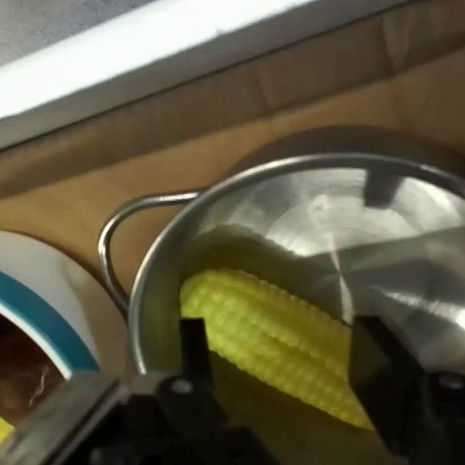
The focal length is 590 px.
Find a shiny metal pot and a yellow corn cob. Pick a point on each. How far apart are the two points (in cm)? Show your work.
Shiny metal pot: pixel (449, 266), depth ~ 18.3 cm
Yellow corn cob: pixel (270, 336), depth ~ 19.5 cm
Offset across the image ~ 5.8 cm
Depth offset = 19.5 - 18.3 = 1.2 cm
Distance = sqrt(offset across the image**2 + depth offset**2) = sqrt(5.8**2 + 1.2**2) = 5.9 cm
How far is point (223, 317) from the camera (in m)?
0.20
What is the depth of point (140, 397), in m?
0.12
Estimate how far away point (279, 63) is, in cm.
19.1
